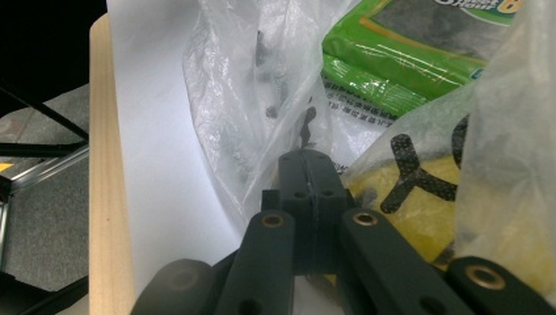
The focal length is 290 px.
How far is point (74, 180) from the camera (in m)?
1.054
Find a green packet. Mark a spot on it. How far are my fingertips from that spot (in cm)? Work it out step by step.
Where the fingertips would meet: pixel (300, 173), depth ~ 11.2 cm
Green packet: pixel (408, 49), depth ~ 11.5 cm
Ahead = object depth - fingertip depth = 11.5 - 11.2 = 0.3 cm
Right of the fingertips ~ 4.4 cm
Down from the fingertips ~ -5.0 cm
Straight-line distance = sqrt(ahead**2 + right**2 + down**2) = sqrt(0.3**2 + 4.4**2 + (-5.0)**2) = 6.7 cm
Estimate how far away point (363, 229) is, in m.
0.066
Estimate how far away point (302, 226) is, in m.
0.078
